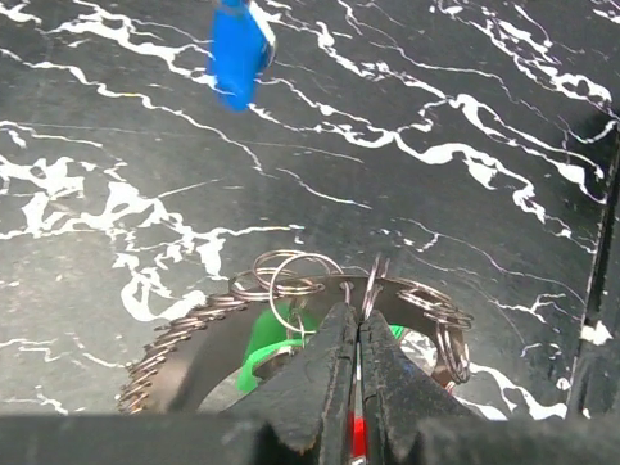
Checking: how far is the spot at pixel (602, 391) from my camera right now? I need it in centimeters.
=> 26.8 cm
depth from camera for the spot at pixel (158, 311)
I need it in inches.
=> 10.1 in
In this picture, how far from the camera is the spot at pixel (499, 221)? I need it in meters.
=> 0.306 m
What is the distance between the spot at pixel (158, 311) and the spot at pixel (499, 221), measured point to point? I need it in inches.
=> 7.4 in
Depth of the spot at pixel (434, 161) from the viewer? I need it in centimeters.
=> 32.0 cm
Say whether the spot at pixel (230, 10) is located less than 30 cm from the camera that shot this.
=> yep
